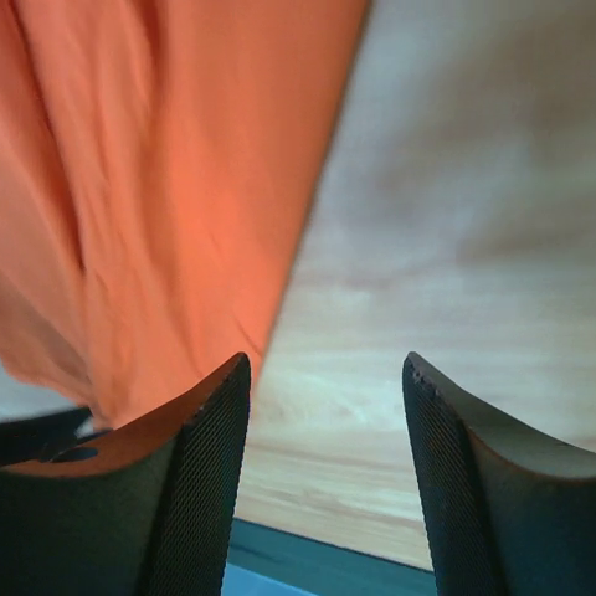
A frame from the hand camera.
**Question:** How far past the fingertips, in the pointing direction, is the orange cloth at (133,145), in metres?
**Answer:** 0.077

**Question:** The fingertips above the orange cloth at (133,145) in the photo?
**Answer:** no

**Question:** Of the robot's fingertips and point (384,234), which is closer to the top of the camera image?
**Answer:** point (384,234)

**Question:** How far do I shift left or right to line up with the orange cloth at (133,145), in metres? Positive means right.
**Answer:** -0.073

